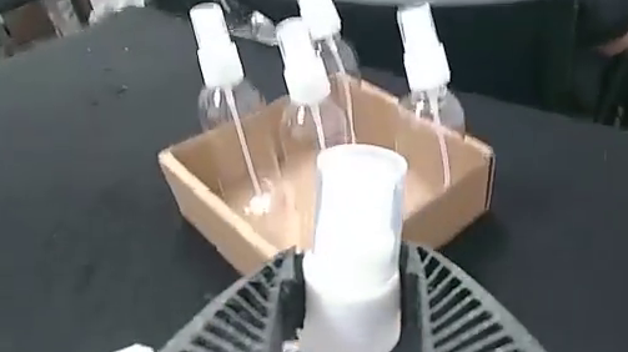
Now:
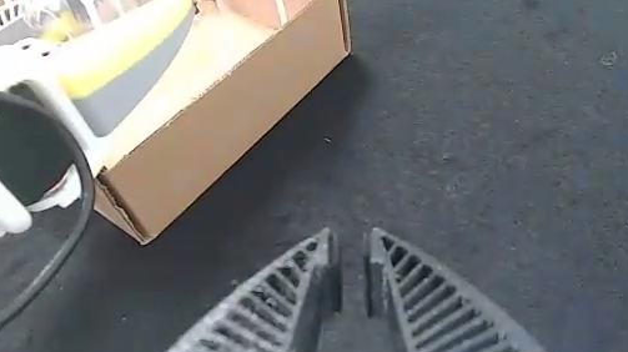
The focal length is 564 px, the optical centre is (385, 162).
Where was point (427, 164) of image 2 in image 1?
[549, 317]
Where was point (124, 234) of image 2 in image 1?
hidden
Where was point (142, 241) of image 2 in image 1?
hidden
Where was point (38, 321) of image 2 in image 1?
out of view
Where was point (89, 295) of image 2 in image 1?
out of view
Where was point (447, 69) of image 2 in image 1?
[570, 236]
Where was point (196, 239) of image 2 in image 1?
hidden
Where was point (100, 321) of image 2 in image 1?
out of view
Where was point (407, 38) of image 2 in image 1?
[537, 204]
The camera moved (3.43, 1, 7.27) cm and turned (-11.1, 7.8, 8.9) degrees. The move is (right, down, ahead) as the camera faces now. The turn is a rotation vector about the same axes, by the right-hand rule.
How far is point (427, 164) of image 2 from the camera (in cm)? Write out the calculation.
In image 1: (549, 317)
Lens distortion: small
Corrected for the turn = (549, 317) rotated by (11.1, -7.8, -8.9) degrees = (477, 182)
Disparity in x = 477 - 427 = 50 px
Pixels from centre = 477 - 385 = 92 px
Depth = (focal length * move right - pixels from centre * move ahead) / disparity = (564 * 3.43 - 92 * 7.27) / 50 = (1934.52 - 668.84) / 50 = 1265.68 / 50 = 25.3 cm
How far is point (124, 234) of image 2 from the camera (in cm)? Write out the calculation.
In image 1: hidden, so can't triangulate
Estimated depth ≈ 24.7 cm
